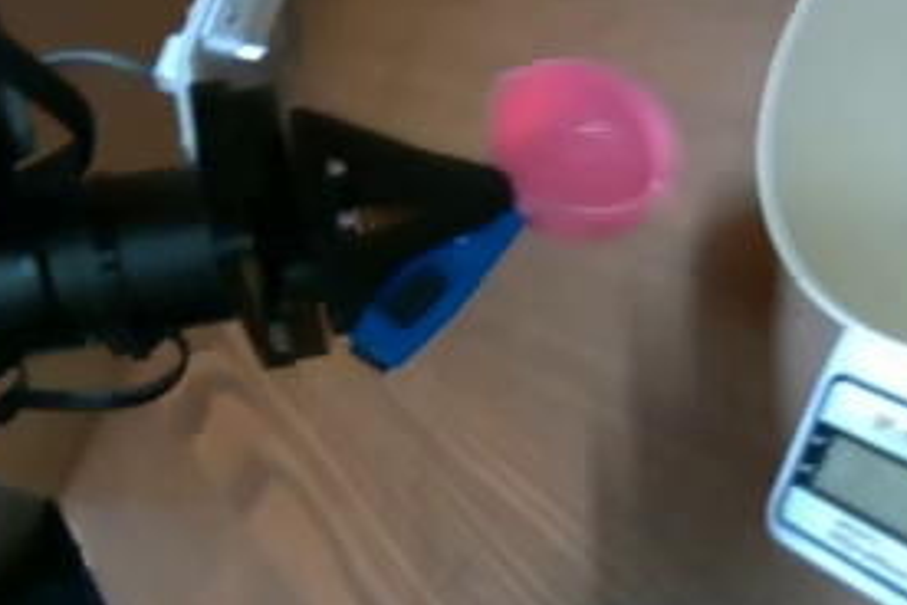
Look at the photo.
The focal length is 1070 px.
Give your best guess for how wide the pink scoop is. 7.2 cm
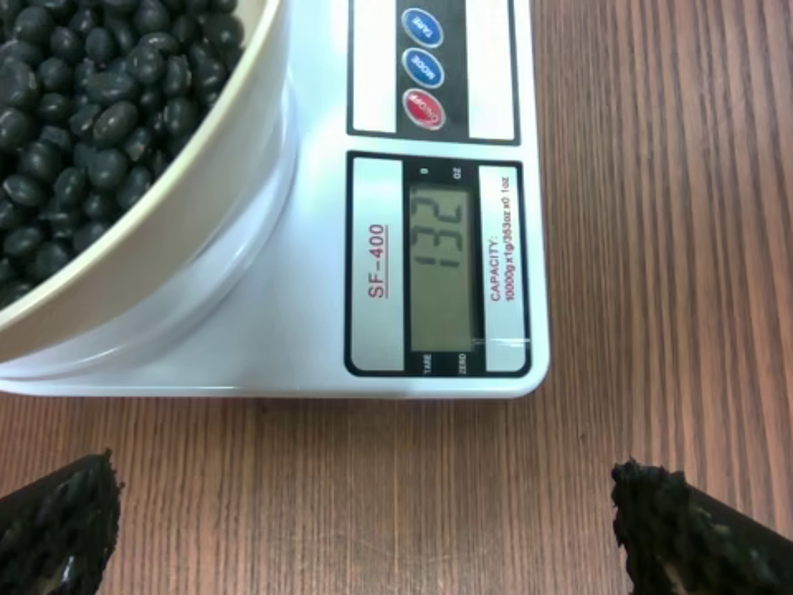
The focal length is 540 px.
Give your best guess for how wide the display is. 1.9 cm
